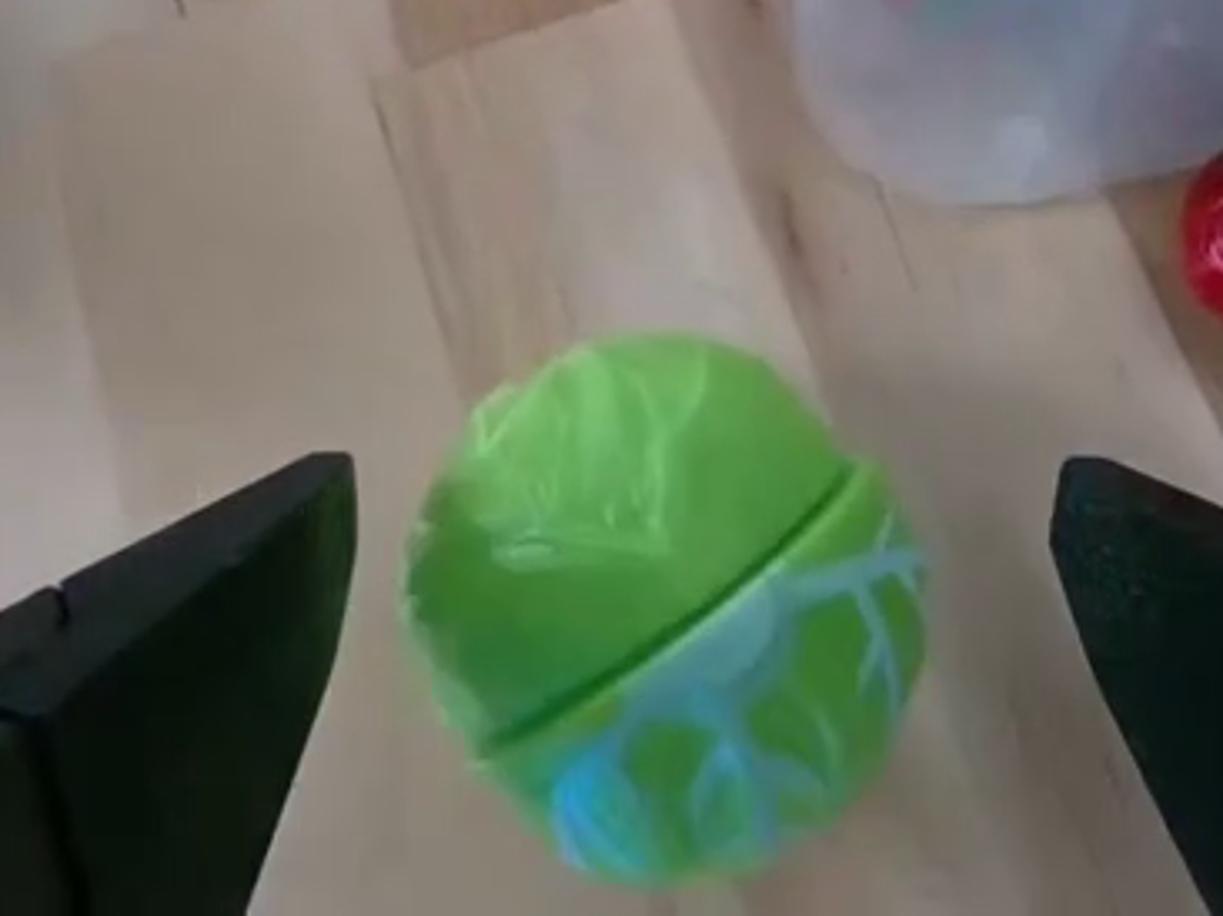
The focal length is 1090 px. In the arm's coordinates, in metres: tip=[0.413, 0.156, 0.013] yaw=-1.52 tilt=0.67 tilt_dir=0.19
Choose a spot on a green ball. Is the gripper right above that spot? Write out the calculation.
Green ball: at (666, 576)
Spot straight below the gripper: (733, 513)
Offset right in the image ≈ -0.005 m
Offset up in the image ≈ -0.007 m
Image right, in the arm's axes = (cos(yaw), sin(yaw)) = (cos(-1.52), sin(-1.52)) = (0.051, -0.999)
Image up, in the arm's axes = (-sin(yaw), cos(yaw)) = (0.999, 0.051)
Move = offset right * image right + offset up * image up = -0.005 * (0.051, -0.999) + (-0.007) * (0.999, 0.051) = (-0.007, 0.005) m
Target = tip + move = (0.413, 0.156) + (-0.007, 0.005) = (0.406, 0.161) m
Distance to move = sqrt((-0.007)^2 + 0.005^2) = 0.009 m
Lined up (within 0.02 m)? 0.009 < 0.02, so yes
